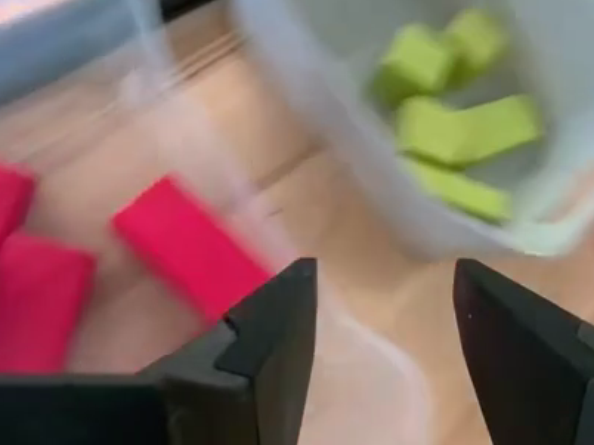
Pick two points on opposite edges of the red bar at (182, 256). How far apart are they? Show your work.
Physical span ≈ 2.9 cm
Edge pixels: (163, 276), (218, 220)
Apparent span = √((218 - 163)² + (276 - 220)²) = 78 px
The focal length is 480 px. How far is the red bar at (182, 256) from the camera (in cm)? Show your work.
Depth = focal length × physical span / apparent span = 480 × 2.9 / 78 = 17.8 cm
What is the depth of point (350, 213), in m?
0.25
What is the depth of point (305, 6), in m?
0.26
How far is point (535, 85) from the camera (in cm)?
28.8
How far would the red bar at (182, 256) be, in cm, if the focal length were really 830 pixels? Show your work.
Depth = focal length × physical span / apparent span = 830 × 2.9 / 78 = 30.9 cm
